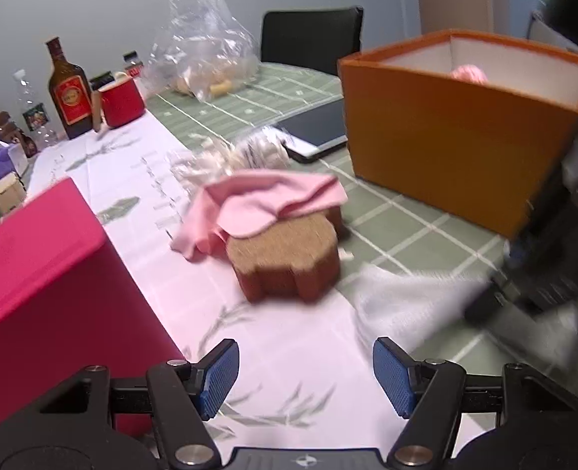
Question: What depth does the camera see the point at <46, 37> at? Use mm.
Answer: approx. 745 mm

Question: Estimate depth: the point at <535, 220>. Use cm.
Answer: approx. 17.6 cm

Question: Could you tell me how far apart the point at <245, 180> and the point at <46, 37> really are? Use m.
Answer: approx. 0.902 m

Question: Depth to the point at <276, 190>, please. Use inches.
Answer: approx. 11.6 in

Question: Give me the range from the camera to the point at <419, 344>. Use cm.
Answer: approx. 20.8 cm

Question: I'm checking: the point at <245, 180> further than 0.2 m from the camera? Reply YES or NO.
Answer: YES

